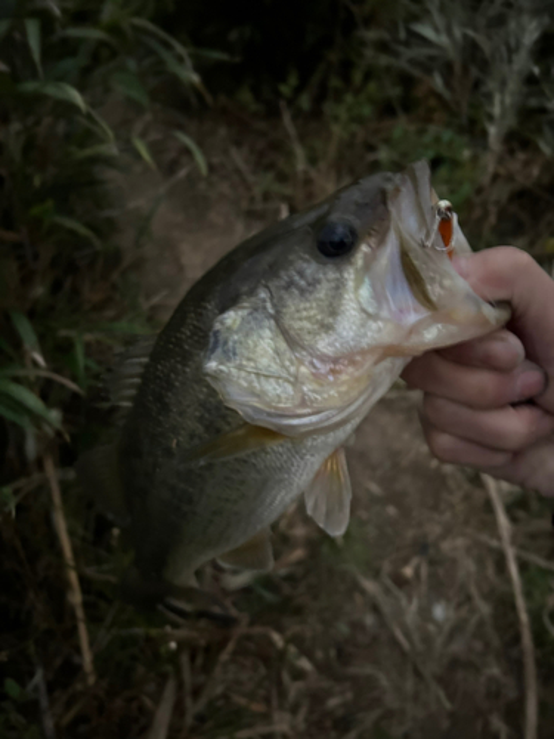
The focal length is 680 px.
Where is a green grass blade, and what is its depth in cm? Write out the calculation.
Position in the image: (55, 92)
Opposite edges: (18, 84), (86, 104)
Apparent size = √((86 − 18)² + (104 − 84)²) = 71 px
True size ≈ 5.5 cm
Depth = focal length × true size / apparent size = 680 × 5.5 / 71 = 52.7 cm
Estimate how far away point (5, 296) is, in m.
0.55
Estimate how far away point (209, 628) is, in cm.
62.5
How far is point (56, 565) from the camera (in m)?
0.56
